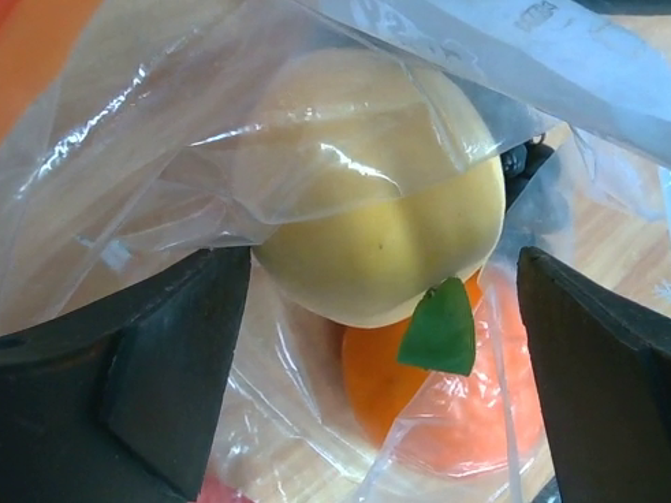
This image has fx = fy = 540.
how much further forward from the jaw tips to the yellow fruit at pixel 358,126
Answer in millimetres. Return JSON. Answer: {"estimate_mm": 22}
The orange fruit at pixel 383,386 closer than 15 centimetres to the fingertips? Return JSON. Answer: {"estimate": true}
